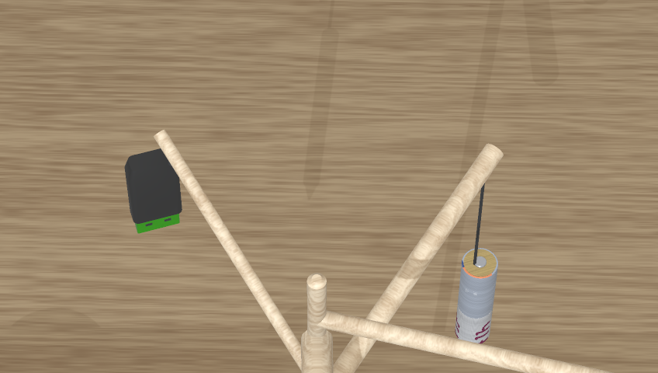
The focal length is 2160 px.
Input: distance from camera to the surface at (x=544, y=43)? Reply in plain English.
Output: The depth is 237.3 centimetres.
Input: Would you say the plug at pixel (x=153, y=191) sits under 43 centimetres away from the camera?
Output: No.
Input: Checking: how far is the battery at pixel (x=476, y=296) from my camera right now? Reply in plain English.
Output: 108.6 centimetres.
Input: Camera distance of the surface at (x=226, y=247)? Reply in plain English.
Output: Roughly 95.4 centimetres.
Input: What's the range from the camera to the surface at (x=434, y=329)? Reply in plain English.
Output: 215.9 centimetres, roughly.
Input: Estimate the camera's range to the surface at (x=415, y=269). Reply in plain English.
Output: I'd estimate 98.6 centimetres.
